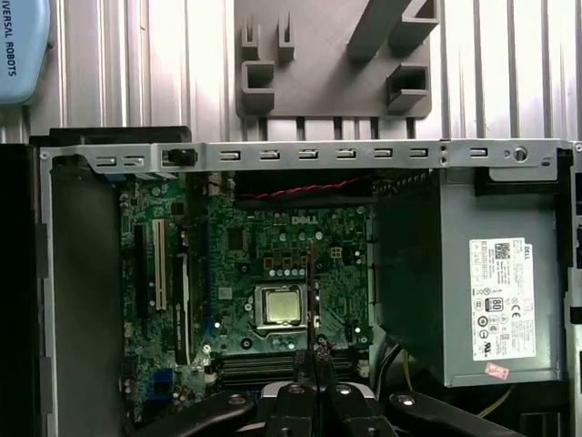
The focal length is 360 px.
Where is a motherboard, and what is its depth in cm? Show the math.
Pixel: (223, 278)
Edge pixels: (124, 302), (368, 295)
Size in pixels = √((368 − 124)² + (302 − 295)²) = 244 px
Real size ≈ 24.2 cm
Depth = focal length × real size / size in pixels = 360 × 24.2 / 244 = 35.7 cm
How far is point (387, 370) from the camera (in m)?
0.372
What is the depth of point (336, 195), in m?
0.221
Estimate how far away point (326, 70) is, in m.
0.374
